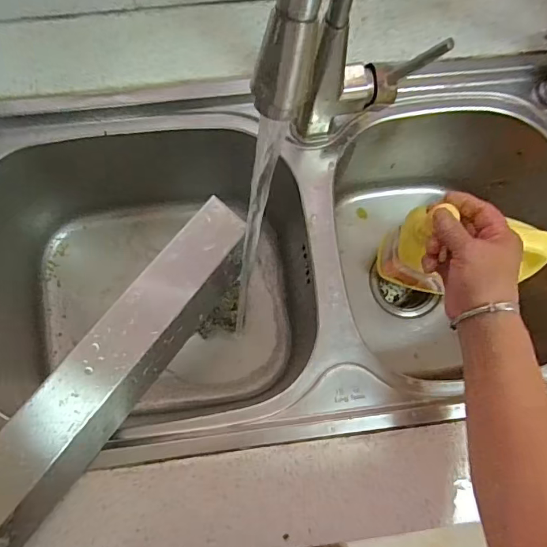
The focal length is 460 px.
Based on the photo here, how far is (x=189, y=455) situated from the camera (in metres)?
0.426

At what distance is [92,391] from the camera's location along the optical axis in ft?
1.302

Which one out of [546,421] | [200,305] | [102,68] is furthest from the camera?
[102,68]

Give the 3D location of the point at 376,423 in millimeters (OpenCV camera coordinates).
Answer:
(103, 153, 444)

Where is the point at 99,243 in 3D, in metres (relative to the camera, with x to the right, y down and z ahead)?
(-0.260, -0.039, 0.691)

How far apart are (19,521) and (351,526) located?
0.301 metres

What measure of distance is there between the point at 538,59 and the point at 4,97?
59.9cm

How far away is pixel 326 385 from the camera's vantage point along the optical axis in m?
0.465

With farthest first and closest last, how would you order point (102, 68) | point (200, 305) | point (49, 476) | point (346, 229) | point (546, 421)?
point (346, 229), point (102, 68), point (200, 305), point (49, 476), point (546, 421)

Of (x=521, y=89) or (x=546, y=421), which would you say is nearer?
(x=546, y=421)

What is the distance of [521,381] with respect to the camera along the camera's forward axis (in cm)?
35.7

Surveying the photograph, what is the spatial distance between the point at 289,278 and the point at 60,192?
348 millimetres

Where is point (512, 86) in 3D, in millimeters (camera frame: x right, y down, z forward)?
(271, -205, 574)

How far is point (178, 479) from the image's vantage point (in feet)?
1.360

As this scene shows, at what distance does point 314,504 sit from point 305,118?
393mm

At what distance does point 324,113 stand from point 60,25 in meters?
0.310

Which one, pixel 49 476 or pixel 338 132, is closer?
pixel 49 476

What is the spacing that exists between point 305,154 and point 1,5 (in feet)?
1.178

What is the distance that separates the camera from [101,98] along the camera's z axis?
531mm

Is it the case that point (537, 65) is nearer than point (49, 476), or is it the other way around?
point (49, 476)

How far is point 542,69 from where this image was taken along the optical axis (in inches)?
22.83

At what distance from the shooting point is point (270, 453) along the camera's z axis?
1.397 feet

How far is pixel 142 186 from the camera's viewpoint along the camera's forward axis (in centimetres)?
71.9
